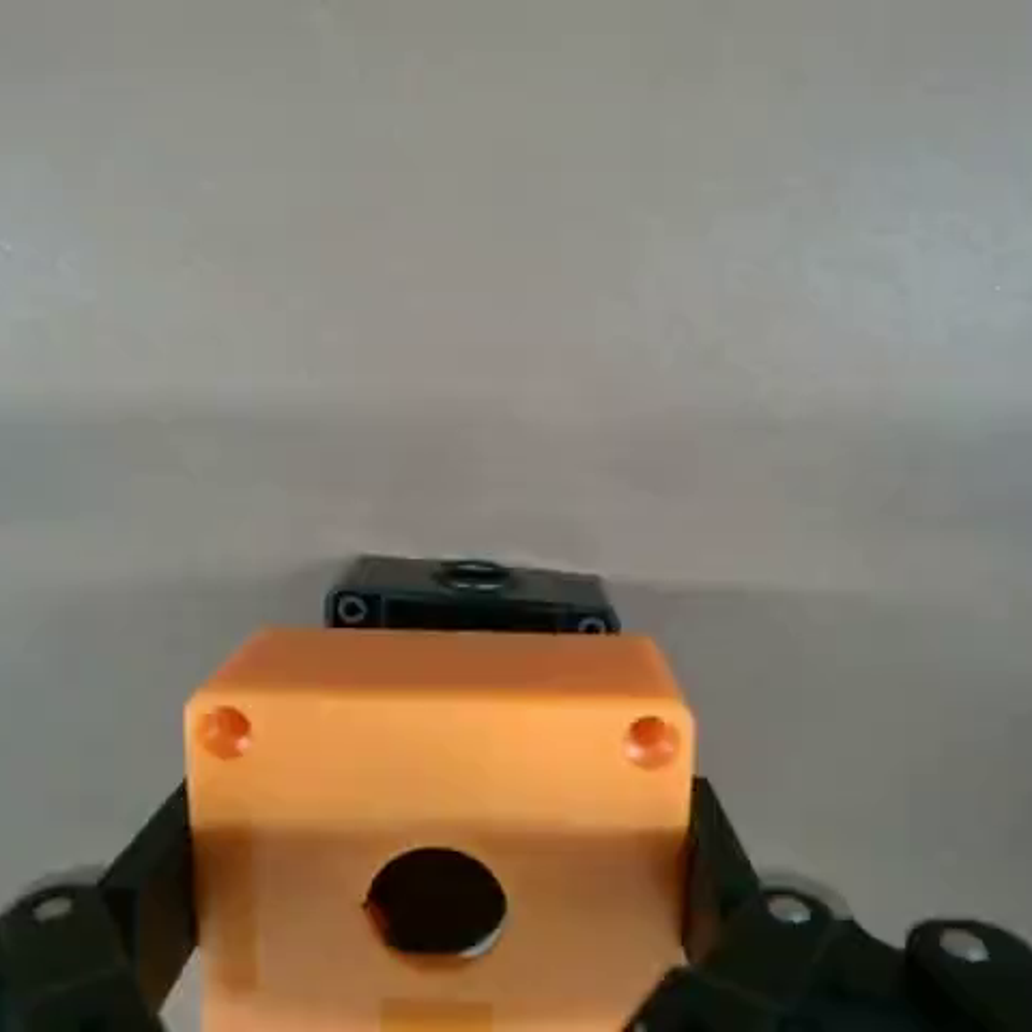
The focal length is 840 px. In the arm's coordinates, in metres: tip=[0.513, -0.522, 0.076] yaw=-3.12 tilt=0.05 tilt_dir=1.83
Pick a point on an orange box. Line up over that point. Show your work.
Orange box: pixel (527, 757)
Where the gripper would land: (451, 798)
Gap right in the picture: about 0.012 m
Gap up in the picture: about 0.021 m
Picture right, in the arm's axes = (cos(yaw), sin(yaw)) = (cos(-3.12), sin(-3.12)) = (-1.000, -0.022)
Picture up, in the arm's axes = (-sin(yaw), cos(yaw)) = (0.022, -1.000)
Move = gap right * picture right + gap up * picture up = 0.012 * (-1.000, -0.022) + 0.021 * (0.022, -1.000) = (-0.012, -0.021) m
New position = tip + move = (0.513, -0.522) + (-0.012, -0.021) = (0.501, -0.543) m
Length of the move = sqrt((-0.012)^2 + (-0.021)^2) = 0.024 m
Lined up before the move (within 0.02 m)? 0.024 >= 0.02, so no
